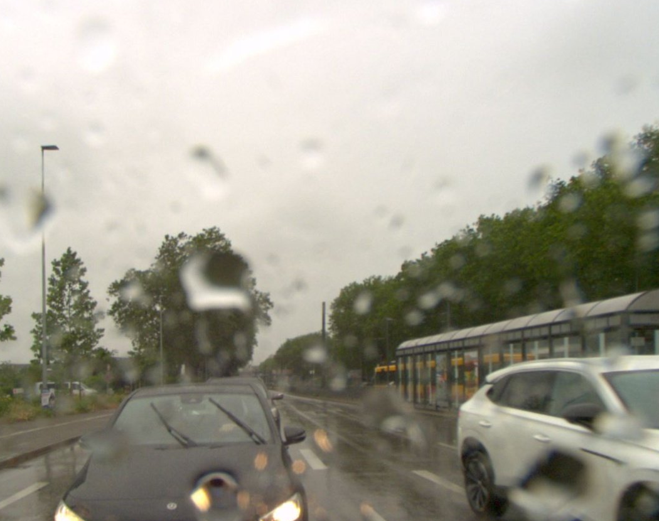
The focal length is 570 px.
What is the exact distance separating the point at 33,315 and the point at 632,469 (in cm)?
2983

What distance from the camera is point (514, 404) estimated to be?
577 cm

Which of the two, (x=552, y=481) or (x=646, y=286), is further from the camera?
(x=646, y=286)

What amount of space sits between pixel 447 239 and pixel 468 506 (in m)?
64.2

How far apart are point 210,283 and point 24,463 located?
149 feet

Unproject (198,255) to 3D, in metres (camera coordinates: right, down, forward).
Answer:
(-15.16, -0.63, 64.95)

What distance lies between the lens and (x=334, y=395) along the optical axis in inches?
1844

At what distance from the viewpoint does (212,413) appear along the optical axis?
4.90 m

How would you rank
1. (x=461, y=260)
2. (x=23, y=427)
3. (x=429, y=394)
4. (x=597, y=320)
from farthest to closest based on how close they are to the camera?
(x=461, y=260) > (x=429, y=394) > (x=23, y=427) > (x=597, y=320)

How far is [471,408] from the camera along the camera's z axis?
672 centimetres

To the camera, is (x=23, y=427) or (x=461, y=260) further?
(x=461, y=260)

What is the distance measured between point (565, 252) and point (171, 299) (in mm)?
33950

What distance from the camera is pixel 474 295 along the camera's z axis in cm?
6168

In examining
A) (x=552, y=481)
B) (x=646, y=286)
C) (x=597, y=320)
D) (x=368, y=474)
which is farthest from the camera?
(x=646, y=286)

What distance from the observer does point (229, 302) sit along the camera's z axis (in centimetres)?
6126

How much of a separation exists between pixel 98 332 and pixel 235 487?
2910 centimetres

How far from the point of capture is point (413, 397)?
86.0 feet

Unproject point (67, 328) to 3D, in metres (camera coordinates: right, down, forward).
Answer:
(-14.52, 3.54, 29.69)

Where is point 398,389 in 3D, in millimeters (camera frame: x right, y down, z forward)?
(3306, 6468, 28931)

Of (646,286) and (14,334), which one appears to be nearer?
(14,334)

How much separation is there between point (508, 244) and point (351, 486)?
4953cm

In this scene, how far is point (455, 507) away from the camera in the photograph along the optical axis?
6583 mm

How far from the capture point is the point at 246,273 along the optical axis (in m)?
65.6
